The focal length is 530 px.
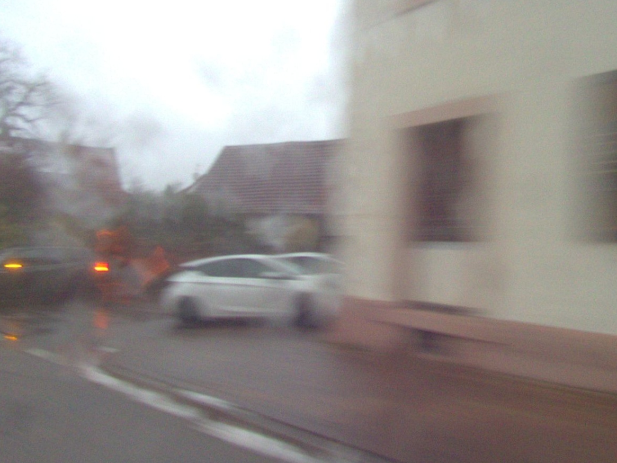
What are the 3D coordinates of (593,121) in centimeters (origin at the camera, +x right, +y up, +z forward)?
(271, 101, 505)

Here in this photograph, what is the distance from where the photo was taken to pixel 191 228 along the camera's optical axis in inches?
850

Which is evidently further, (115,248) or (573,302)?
(115,248)

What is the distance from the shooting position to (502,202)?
576cm

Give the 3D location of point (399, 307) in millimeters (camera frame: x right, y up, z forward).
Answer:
(1192, -970, 6879)

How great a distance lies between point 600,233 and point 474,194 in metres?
1.55

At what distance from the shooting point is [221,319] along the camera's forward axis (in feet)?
36.1

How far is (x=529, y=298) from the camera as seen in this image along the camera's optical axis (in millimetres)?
5482

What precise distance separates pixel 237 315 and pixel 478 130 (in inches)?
246

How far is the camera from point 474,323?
242 inches

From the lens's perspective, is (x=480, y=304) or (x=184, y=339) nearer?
(x=480, y=304)

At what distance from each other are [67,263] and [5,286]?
1.87 m

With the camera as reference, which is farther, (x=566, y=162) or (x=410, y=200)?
(x=410, y=200)

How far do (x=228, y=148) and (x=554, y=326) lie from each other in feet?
127

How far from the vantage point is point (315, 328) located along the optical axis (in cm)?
1006

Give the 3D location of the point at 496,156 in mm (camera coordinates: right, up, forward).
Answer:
(2084, 803, 5867)

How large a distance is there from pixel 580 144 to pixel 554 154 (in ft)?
0.90

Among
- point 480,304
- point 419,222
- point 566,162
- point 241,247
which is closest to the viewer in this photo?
point 566,162

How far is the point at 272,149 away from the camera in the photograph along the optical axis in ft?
131

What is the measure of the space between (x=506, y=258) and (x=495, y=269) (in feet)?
0.57

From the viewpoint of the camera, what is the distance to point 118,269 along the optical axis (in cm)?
1923

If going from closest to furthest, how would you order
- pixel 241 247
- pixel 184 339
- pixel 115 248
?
pixel 115 248 → pixel 184 339 → pixel 241 247

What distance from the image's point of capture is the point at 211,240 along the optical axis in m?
22.0
